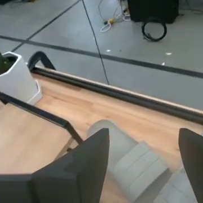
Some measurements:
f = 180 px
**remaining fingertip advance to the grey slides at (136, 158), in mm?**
About 199 mm

